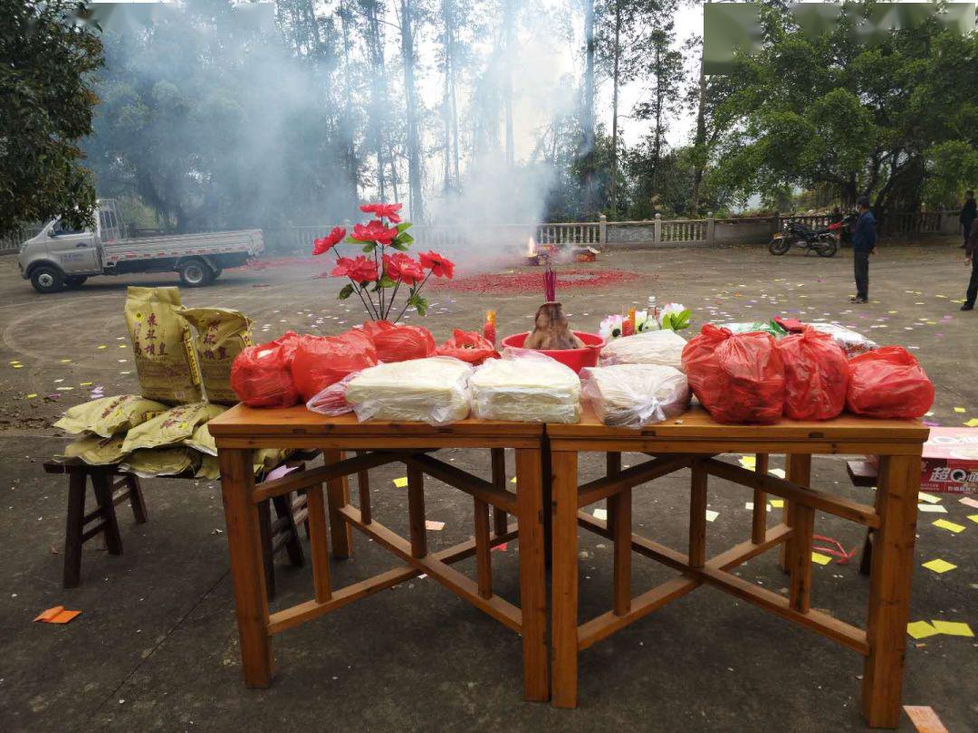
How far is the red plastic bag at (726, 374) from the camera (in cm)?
198.6
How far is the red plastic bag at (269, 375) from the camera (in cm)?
230.3
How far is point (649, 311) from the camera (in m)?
3.35
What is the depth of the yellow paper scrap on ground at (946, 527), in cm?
334.8
